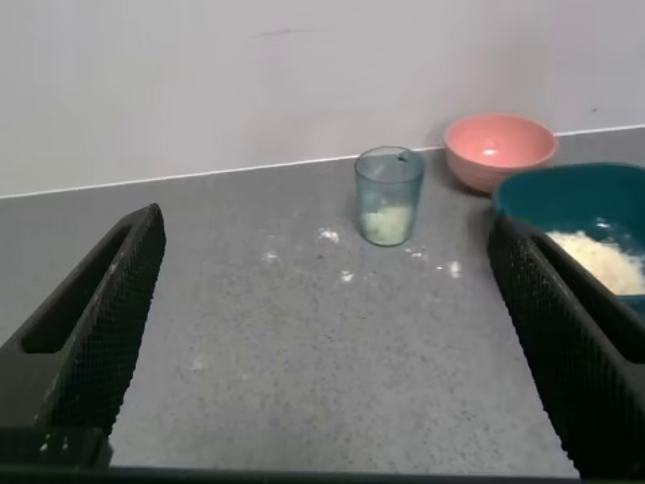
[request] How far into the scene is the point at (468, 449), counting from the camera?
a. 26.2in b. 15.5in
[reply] b.
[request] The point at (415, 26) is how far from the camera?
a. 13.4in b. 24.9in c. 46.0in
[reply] b.
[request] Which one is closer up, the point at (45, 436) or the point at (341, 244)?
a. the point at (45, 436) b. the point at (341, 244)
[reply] a.
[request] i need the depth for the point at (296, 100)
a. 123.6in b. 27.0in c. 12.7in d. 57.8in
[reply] b.
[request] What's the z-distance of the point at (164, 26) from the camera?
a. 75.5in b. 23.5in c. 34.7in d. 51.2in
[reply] b.
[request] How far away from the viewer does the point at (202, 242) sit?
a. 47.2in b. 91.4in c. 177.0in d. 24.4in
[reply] d.
